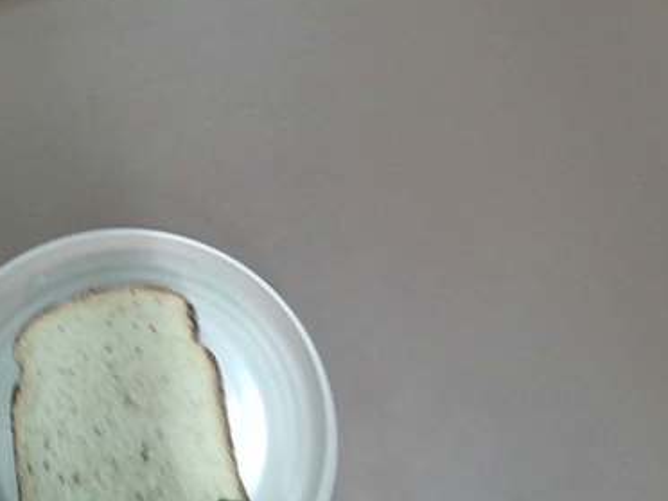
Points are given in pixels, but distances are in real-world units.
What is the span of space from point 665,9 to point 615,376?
0.723ft

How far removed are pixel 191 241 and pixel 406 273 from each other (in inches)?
4.50

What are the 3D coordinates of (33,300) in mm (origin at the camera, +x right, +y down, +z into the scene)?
(-145, 24, 324)

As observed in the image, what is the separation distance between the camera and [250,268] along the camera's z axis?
36.0 cm

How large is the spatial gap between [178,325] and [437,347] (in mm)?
133

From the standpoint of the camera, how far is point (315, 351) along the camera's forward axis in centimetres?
35.3

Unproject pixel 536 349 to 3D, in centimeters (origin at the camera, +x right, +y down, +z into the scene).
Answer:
(10.5, 5.2, 36.9)

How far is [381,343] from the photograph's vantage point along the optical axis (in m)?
0.359

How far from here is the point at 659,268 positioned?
1.280ft

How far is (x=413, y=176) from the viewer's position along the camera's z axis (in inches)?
15.17

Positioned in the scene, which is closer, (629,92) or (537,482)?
(537,482)

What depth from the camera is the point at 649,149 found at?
0.408m

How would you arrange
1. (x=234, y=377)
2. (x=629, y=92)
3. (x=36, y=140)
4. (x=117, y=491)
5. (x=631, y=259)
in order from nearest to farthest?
1. (x=117, y=491)
2. (x=234, y=377)
3. (x=36, y=140)
4. (x=631, y=259)
5. (x=629, y=92)

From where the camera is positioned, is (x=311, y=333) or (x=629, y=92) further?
(x=629, y=92)

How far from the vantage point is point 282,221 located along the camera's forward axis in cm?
36.9

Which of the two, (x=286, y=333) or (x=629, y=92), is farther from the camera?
(x=629, y=92)

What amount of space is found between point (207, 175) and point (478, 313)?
6.32 inches

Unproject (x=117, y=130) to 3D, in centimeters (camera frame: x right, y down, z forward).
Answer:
(-11.6, -6.4, 37.0)

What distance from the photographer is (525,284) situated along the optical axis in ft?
1.239

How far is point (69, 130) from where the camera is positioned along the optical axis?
1.201 ft

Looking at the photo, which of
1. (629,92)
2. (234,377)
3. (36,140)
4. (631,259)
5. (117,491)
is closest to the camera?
(117,491)

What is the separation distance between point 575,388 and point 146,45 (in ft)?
0.966

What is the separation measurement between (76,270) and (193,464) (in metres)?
0.109
